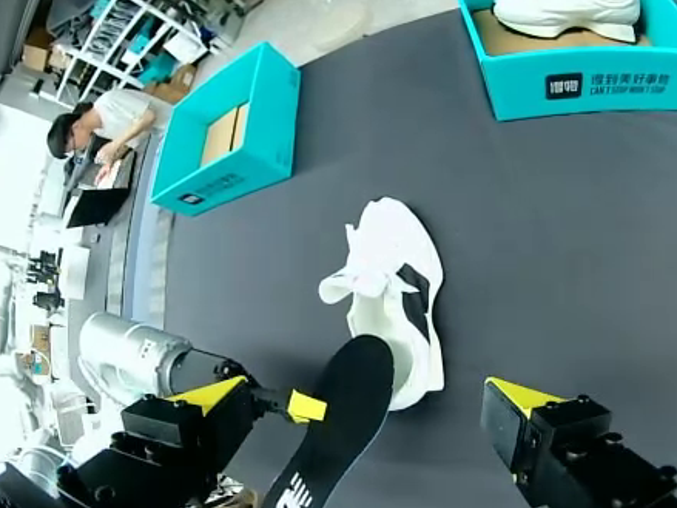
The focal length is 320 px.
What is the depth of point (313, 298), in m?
0.548
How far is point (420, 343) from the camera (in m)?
0.381
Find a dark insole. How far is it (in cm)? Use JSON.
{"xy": [355, 380], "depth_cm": 34.8}
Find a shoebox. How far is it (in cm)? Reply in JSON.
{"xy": [229, 139], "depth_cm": 74.9}
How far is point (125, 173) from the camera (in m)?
1.132
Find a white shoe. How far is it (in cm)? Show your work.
Pixel: (394, 272)
Edge pixels: (349, 224), (444, 378)
Span in pixels = √((444 − 349)² + (378 − 224)²) = 181 px
Real span ≈ 24.6 cm
Distance from the camera = focal length × real span / span in pixels = 320 × 24.6 / 181 = 43.5 cm
